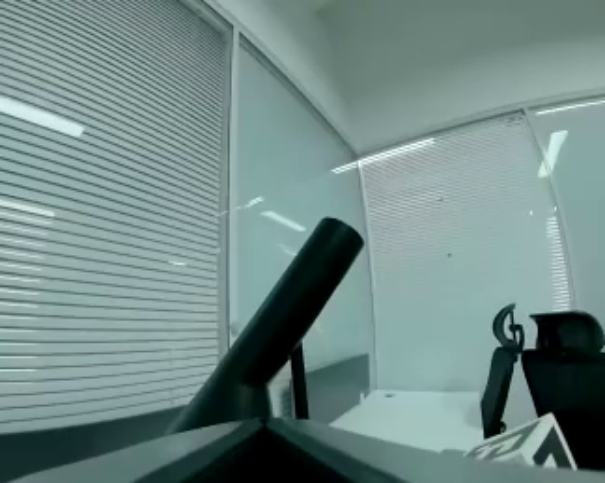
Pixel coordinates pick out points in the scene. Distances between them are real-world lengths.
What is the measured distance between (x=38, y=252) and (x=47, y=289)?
0.222 ft

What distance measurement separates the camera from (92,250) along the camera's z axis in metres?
0.444

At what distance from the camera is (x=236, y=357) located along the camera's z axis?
0.188 m

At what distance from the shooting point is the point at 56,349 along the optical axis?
13.45 inches

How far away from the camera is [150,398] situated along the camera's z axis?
0.463m

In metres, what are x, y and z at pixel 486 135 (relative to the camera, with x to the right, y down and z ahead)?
(1.125, -0.666, 1.598)

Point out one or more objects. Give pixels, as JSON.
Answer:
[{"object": "chair", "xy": [572, 377]}]

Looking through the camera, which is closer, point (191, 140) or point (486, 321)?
point (191, 140)

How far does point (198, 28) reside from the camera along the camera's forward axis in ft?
2.829

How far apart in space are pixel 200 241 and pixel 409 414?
3.694 feet

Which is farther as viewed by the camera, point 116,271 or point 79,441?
point 116,271

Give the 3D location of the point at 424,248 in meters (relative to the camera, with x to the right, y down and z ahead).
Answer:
(0.730, 0.033, 1.660)

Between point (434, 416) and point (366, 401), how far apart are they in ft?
1.226

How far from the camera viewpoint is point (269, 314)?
0.198m

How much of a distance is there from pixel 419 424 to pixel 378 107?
1.918 meters

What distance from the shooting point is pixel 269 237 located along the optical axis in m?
0.943

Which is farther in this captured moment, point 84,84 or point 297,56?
point 297,56

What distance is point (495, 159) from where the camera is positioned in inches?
60.97
